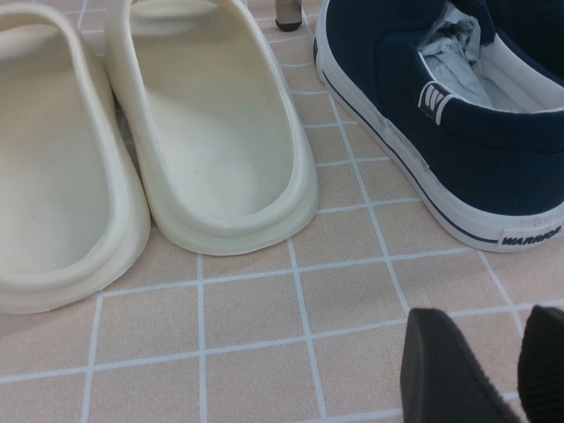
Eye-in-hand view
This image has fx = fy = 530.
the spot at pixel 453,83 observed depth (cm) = 36
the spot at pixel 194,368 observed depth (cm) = 29
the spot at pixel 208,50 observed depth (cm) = 45
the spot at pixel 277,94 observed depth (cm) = 38
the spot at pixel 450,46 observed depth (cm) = 38
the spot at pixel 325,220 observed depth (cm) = 36
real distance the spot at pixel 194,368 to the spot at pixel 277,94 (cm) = 20
